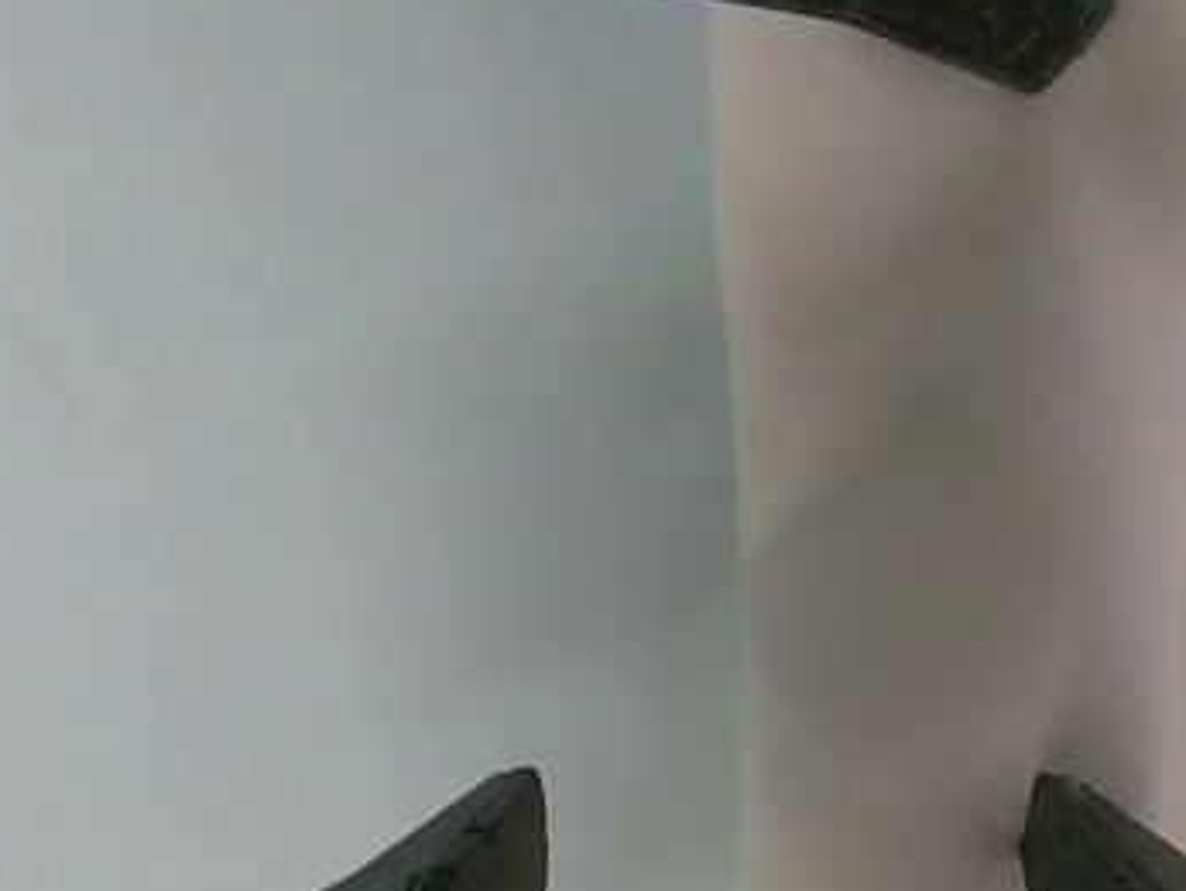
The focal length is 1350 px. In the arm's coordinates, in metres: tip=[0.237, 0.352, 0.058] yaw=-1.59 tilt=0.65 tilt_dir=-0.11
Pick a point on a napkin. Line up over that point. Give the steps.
Napkin: pixel (930, 505)
Where the gripper would land: (769, 721)
Offset right in the image ≈ 0.020 m
Offset up in the image ≈ 0.029 m
Image right, in the arm's axes = (cos(yaw), sin(yaw)) = (cos(-1.59), sin(-1.59)) = (-0.019, -1.000)
Image up, in the arm's axes = (-sin(yaw), cos(yaw)) = (1.000, -0.019)
Move = offset right × image right + offset up × image up = 0.020 × (-0.019, -1.000) + 0.029 × (1.000, -0.019) = (0.029, -0.021) m
New position = tip + move = (0.237, 0.352) + (0.029, -0.021) = (0.266, 0.331) m
Distance to move = √(0.029² + (-0.021)²) = 0.036 m
Lined up to begin with (within 0.02 m)? 0.036 ≥ 0.02, so no
